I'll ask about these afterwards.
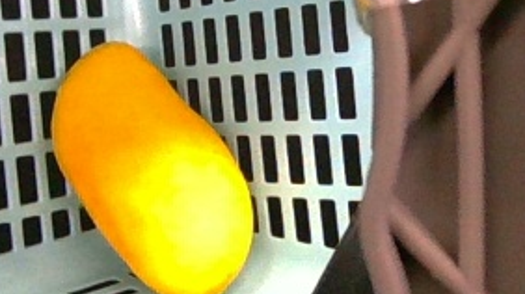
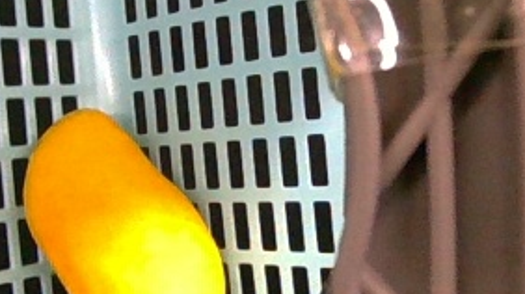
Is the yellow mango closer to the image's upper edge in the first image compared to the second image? Yes
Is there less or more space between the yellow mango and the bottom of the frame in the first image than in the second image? More
